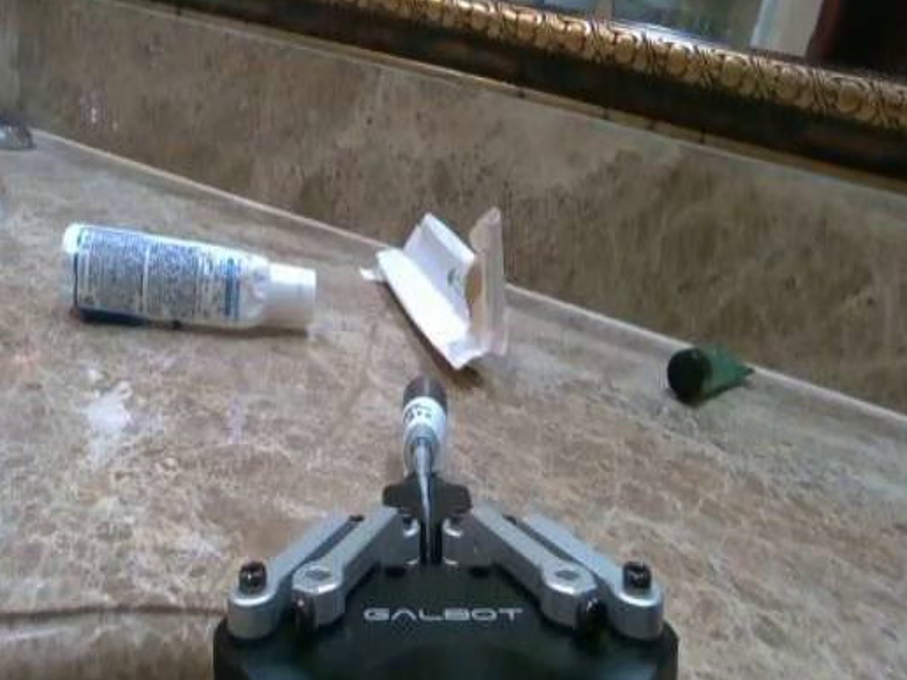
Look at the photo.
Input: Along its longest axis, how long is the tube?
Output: approximately 13.8 cm
